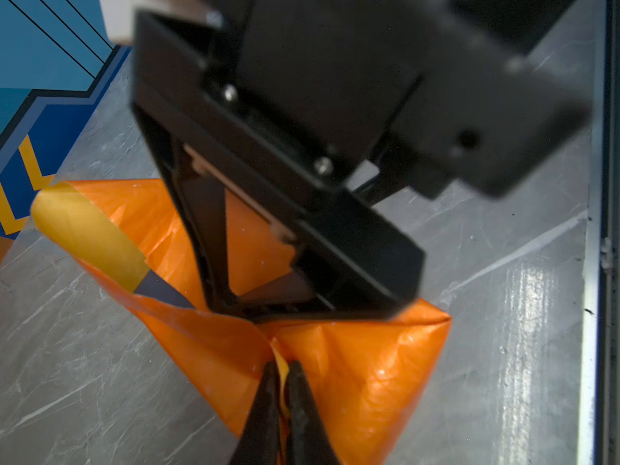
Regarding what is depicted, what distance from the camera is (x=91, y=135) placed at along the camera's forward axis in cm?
44.0

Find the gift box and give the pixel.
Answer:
(159, 290)

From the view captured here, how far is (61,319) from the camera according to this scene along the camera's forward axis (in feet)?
1.011

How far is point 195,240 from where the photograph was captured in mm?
79

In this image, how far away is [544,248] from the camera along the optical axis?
0.683ft

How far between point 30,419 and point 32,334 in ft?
0.319

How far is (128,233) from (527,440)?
0.255 metres

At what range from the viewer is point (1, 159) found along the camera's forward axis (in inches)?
15.01

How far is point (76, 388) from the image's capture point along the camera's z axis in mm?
267

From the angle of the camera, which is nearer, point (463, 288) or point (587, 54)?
point (463, 288)

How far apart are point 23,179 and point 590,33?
30.47 inches

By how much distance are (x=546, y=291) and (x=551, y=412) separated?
2.77 inches

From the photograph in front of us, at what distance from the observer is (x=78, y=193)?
10.3 centimetres

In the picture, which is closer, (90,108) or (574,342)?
(574,342)

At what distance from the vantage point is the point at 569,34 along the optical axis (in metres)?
0.263

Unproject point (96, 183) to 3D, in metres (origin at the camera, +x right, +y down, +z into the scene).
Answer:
(-0.096, -0.021, 0.109)

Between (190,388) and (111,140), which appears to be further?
(111,140)

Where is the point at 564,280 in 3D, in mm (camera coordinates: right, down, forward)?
(175, 31, 199)
